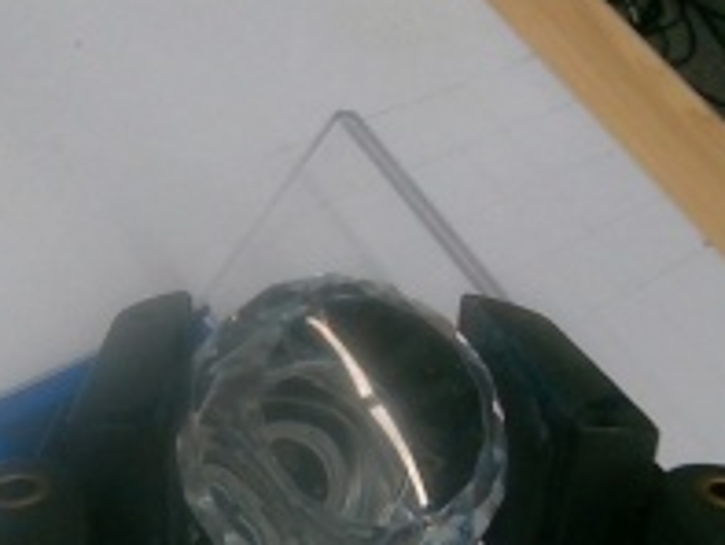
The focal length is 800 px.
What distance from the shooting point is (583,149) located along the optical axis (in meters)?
0.383

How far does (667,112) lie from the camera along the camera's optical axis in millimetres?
448

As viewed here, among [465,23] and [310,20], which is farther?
[465,23]

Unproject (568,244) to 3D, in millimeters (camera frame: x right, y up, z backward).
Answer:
(84, 11, -348)

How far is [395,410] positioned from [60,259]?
216 millimetres

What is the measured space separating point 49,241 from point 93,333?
0.040 metres

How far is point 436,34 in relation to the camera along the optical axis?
0.397 metres

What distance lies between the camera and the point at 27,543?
0.059 m

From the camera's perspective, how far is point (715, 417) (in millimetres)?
322

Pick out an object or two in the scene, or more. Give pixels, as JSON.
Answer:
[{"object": "faceted clear knob", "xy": [344, 440]}]

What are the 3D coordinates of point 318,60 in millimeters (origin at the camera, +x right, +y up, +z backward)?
(-21, 93, -363)

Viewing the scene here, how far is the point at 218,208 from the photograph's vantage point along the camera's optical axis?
303 mm

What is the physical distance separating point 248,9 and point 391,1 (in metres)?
0.074

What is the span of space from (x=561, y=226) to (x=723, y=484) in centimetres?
28.6

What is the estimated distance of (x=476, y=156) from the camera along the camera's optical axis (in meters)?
0.361

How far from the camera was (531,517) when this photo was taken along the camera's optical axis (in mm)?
81

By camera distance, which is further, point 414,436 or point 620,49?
point 620,49

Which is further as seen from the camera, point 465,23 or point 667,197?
point 465,23
